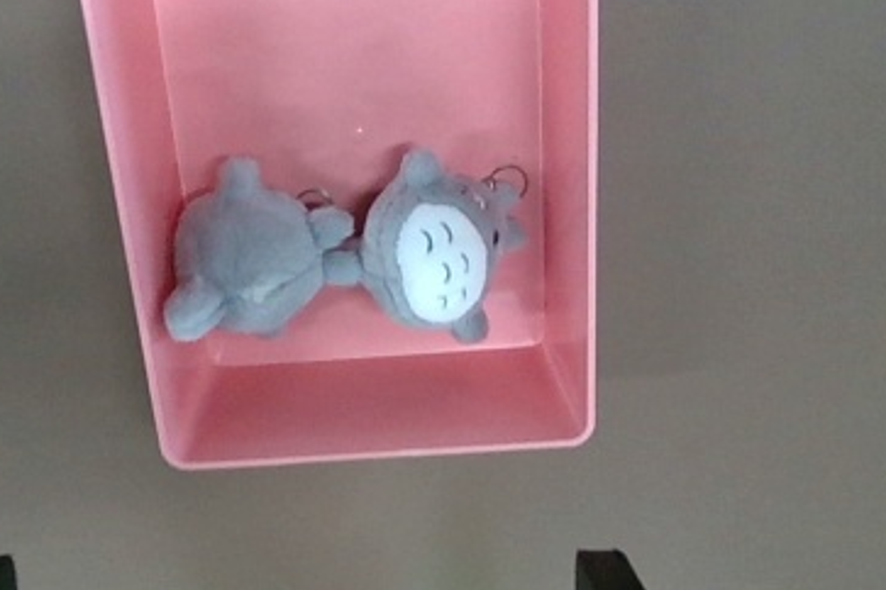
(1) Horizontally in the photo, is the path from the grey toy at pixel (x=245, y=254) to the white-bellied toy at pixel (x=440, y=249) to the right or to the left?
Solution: right
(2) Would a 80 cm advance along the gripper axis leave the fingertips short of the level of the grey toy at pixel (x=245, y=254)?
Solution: no
